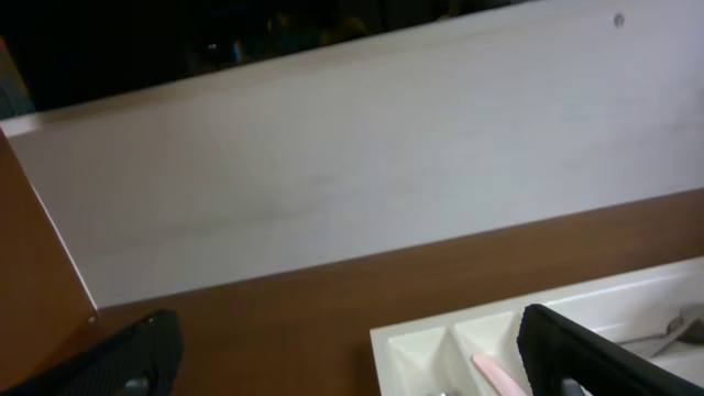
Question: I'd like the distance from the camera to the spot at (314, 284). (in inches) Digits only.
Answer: 25.1

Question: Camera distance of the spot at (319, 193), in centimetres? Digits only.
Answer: 65.3

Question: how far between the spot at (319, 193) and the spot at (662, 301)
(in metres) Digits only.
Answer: 0.505

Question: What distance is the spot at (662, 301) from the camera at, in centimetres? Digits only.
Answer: 41.6

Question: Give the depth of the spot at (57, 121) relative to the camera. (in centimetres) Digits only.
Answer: 60.4

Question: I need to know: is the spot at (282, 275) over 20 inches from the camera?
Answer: Yes

